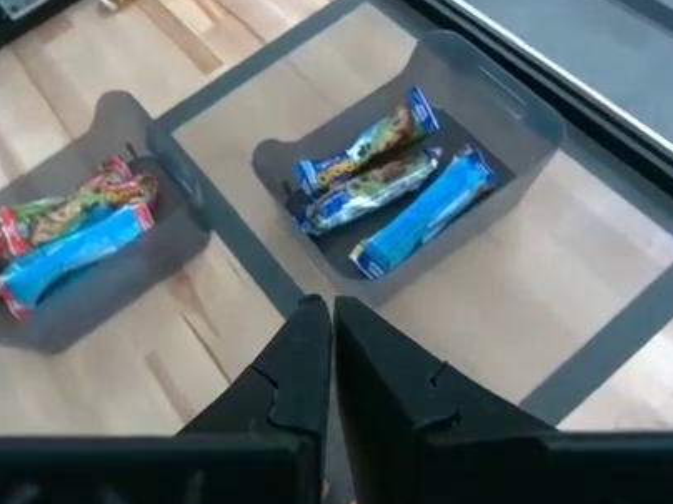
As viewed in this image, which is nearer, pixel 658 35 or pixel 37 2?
pixel 37 2

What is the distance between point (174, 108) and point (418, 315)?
30.6 cm

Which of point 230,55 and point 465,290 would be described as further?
point 230,55

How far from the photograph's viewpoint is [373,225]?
17.39 inches

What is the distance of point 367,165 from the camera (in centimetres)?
45.3

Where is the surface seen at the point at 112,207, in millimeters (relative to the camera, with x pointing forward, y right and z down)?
(434, -185, -37)

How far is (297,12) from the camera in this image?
558 mm

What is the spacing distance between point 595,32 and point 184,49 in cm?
145.4

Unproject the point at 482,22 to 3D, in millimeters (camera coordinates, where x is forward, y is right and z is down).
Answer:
(518, 137, -217)

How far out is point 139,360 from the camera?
419 mm

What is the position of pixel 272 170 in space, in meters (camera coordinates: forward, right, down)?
(0.423, -0.051, -0.064)

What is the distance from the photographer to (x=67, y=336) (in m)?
0.421

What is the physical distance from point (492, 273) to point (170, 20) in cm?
42.3

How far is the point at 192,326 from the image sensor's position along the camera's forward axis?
1.402 ft

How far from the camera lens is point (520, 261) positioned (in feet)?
1.425

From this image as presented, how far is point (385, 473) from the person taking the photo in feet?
0.249

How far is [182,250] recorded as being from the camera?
0.427m

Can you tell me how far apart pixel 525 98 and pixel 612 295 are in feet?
0.519

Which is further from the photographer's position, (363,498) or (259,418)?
(363,498)

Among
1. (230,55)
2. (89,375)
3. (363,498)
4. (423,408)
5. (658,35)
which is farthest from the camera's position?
(658,35)

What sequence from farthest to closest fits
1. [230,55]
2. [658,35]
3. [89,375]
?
1. [658,35]
2. [230,55]
3. [89,375]

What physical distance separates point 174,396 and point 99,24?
423mm

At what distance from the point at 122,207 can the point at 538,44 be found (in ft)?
4.933
